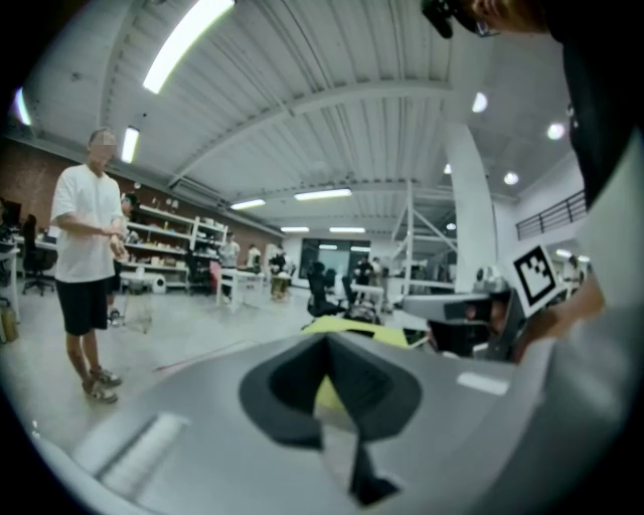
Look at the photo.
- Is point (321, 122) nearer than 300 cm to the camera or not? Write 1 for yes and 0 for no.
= 1
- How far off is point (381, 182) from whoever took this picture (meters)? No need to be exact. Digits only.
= 2.74
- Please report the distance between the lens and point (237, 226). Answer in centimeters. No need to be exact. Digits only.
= 482
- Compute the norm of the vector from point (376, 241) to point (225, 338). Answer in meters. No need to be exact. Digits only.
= 5.26
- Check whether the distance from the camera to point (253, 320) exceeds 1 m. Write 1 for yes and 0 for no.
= 1
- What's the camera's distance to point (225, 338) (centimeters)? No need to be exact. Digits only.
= 162
